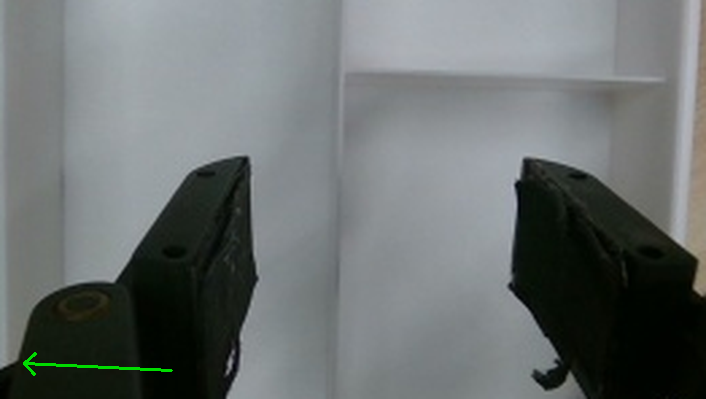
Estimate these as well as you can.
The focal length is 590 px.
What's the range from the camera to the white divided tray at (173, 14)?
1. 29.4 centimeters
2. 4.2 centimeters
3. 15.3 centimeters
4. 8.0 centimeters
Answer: 3.
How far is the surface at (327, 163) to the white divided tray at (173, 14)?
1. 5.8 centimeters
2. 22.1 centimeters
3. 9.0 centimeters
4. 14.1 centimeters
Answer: 1.
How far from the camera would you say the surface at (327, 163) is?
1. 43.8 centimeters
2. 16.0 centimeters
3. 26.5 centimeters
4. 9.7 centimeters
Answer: 2.
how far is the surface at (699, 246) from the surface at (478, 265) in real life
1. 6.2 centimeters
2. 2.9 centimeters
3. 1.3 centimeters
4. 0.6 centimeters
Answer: 1.
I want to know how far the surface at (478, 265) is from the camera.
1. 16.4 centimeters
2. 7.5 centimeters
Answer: 1.
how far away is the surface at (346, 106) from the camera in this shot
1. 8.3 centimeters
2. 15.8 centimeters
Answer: 2.
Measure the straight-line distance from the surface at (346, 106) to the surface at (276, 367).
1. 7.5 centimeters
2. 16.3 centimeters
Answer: 1.
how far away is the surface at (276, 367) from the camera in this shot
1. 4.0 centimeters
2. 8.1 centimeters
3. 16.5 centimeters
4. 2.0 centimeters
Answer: 3.
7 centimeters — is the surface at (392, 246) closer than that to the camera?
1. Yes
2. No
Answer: 2.
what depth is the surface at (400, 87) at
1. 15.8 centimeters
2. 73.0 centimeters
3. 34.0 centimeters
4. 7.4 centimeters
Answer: 1.
